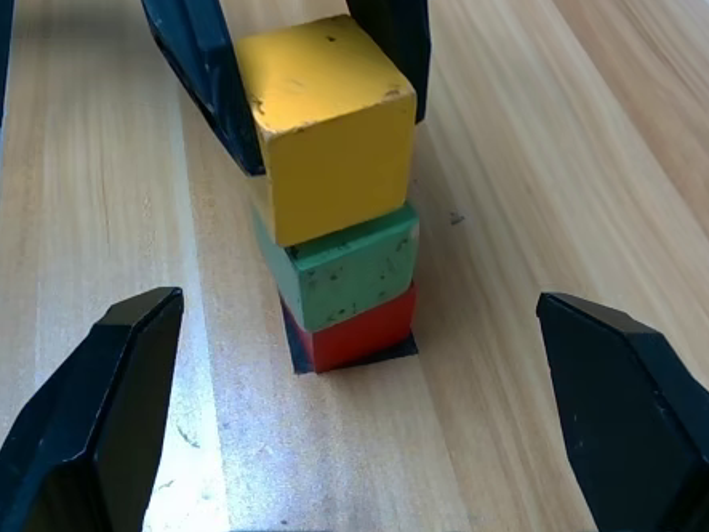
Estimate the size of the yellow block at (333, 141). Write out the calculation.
True size ≈ 5.8 cm
Edges: (307, 25), (353, 223)
Size in the image = √((353 − 307)² + (223 − 25)²) = 203 px
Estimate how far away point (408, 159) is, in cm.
17.3
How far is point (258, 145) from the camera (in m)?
0.160
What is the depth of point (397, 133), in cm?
16.5
